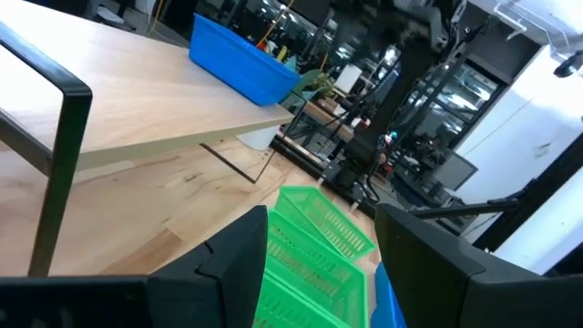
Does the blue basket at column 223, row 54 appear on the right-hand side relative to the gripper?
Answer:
No
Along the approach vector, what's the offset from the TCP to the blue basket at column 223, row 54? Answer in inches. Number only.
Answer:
13.0
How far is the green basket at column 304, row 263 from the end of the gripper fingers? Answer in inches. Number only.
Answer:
11.6
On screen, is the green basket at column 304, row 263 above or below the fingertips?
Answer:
Below
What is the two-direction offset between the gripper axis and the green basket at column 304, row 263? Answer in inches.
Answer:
right 0.1, down 7.6
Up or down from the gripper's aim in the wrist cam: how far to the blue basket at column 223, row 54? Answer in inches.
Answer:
up 2.5
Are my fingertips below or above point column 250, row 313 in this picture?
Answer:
Above
